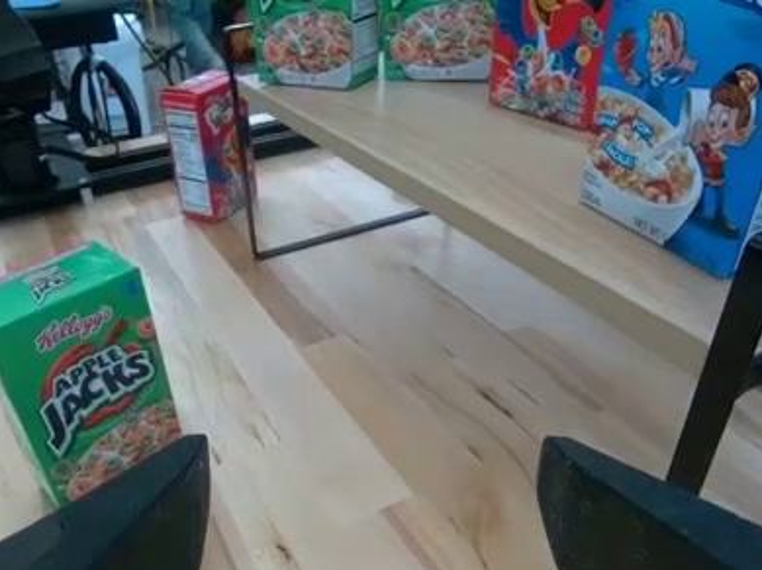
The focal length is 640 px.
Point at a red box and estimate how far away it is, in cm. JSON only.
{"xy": [196, 104], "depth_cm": 54.8}
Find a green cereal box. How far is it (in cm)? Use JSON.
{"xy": [61, 322], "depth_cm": 27.1}
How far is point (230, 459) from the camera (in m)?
0.355
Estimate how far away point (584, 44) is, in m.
0.300
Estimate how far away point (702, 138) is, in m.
0.188
